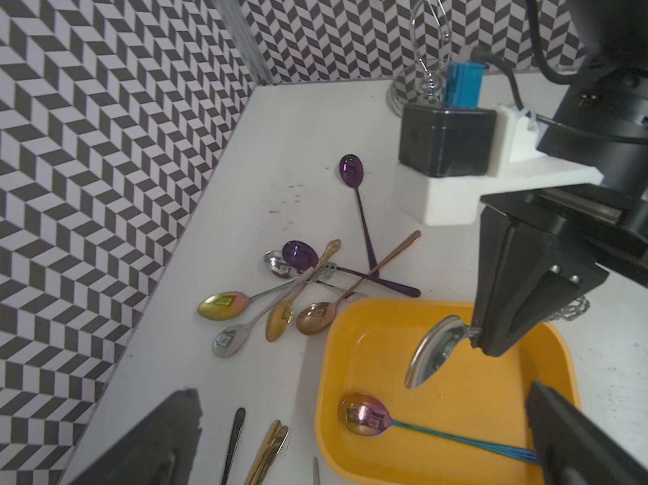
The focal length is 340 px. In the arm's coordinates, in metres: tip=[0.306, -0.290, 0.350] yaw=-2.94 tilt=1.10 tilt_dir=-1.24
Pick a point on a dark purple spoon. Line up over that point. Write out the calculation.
Dark purple spoon: at (299, 255)
Spot straight below the gripper: (421, 440)
Error right in the image ≈ -0.145 m
Error up in the image ≈ 0.214 m
Image right, in the arm's axes = (cos(yaw), sin(yaw)) = (cos(-2.94), sin(-2.94)) = (-0.980, -0.200)
Image up, in the arm's axes = (-sin(yaw), cos(yaw)) = (0.200, -0.980)
Move = error right * image right + error up * image up = -0.145 * (-0.980, -0.200) + 0.214 * (0.200, -0.980) = (0.185, -0.181) m
Goal = tip + move = (0.306, -0.290) + (0.185, -0.181) = (0.491, -0.471) m
Length of the move = sqrt(0.185^2 + (-0.181)^2) = 0.259 m
Lined up before moving (within 0.02 m)? 0.259 >= 0.02, so no
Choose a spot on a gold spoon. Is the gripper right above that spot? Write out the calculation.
Gold spoon: at (316, 316)
Spot straight below the gripper: (421, 440)
Error right in the image ≈ -0.118 m
Error up in the image ≈ 0.129 m
Image right, in the arm's axes = (cos(yaw), sin(yaw)) = (cos(-2.94), sin(-2.94)) = (-0.980, -0.200)
Image up, in the arm's axes = (-sin(yaw), cos(yaw)) = (0.200, -0.980)
Move = error right * image right + error up * image up = -0.118 * (-0.980, -0.200) + 0.129 * (0.200, -0.980) = (0.141, -0.103) m
Goal = tip + move = (0.306, -0.290) + (0.141, -0.103) = (0.447, -0.393) m
Length of the move = sqrt(0.141^2 + (-0.103)^2) = 0.175 m
Lined up (within 0.02 m)? 0.175 >= 0.02, so no
